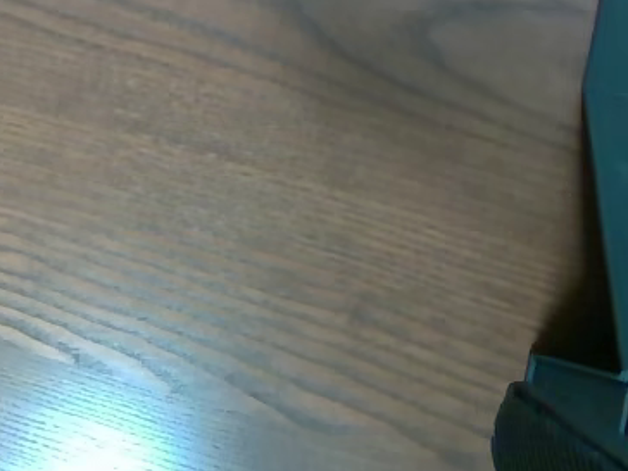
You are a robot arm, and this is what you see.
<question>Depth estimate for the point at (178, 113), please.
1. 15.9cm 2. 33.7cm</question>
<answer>2</answer>
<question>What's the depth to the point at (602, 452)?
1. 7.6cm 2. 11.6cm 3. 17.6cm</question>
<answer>1</answer>
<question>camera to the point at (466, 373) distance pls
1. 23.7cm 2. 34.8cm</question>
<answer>2</answer>
